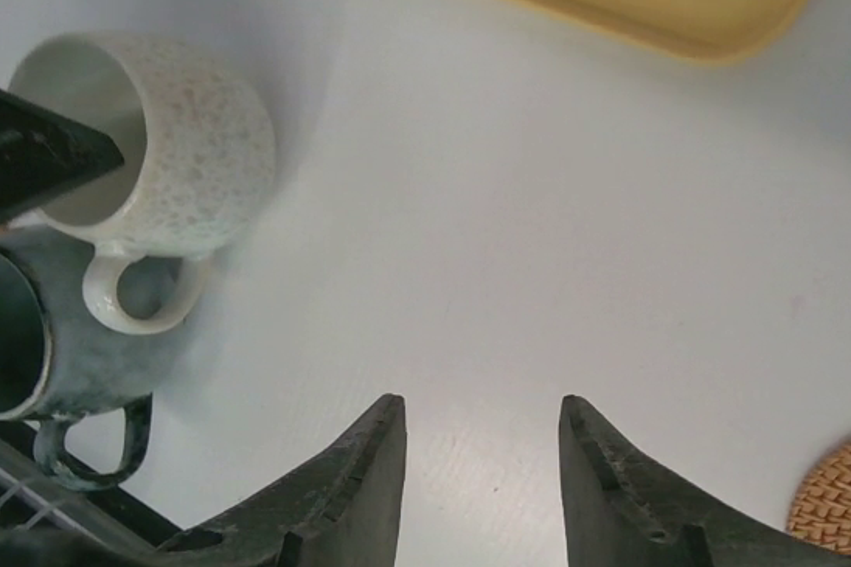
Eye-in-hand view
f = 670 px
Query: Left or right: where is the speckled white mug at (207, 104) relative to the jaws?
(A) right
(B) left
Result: (B) left
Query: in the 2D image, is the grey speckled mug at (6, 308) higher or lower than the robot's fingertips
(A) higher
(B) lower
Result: (A) higher
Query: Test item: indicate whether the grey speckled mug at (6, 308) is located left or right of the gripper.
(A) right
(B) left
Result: (B) left
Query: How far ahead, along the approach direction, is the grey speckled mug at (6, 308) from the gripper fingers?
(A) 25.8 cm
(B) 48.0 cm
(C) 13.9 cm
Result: (C) 13.9 cm
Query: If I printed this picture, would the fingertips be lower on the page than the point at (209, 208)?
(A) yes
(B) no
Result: (A) yes
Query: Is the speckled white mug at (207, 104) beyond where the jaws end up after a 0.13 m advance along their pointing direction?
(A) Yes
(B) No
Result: (A) Yes
